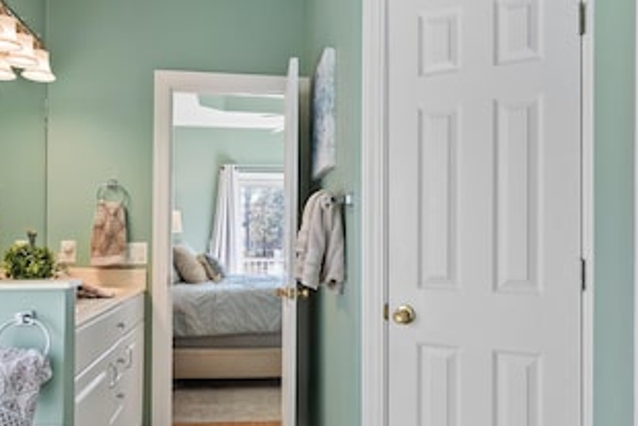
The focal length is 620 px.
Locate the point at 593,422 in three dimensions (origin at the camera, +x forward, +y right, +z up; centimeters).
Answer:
(154, 70, -53)

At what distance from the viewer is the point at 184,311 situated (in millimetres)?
4764

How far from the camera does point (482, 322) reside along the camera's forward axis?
1.98 metres

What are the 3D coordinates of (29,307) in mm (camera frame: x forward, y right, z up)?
(1780, -840, -278)

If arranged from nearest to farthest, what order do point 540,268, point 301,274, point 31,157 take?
point 540,268, point 301,274, point 31,157

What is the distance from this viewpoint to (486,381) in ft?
6.44

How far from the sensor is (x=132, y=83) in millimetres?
3783

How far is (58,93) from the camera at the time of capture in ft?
12.2

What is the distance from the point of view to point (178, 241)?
285 inches

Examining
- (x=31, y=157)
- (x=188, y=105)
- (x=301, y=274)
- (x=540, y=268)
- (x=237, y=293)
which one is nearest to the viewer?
(x=540, y=268)

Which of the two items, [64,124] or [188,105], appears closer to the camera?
[64,124]

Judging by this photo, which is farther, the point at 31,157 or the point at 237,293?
the point at 237,293

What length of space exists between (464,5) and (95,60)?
2.47 metres

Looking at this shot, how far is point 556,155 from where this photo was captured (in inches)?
74.8

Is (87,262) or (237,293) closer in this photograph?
(87,262)

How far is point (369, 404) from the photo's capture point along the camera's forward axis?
2.15 metres

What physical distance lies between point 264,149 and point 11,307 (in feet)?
20.1

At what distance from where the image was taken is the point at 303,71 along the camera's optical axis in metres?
3.94

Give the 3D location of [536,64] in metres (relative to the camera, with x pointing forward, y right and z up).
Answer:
(1.94, 0.67, 0.45)

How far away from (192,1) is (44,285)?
2559mm

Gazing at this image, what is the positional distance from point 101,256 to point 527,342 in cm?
257

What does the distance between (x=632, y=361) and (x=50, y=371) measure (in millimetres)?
1521

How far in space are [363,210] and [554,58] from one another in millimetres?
778
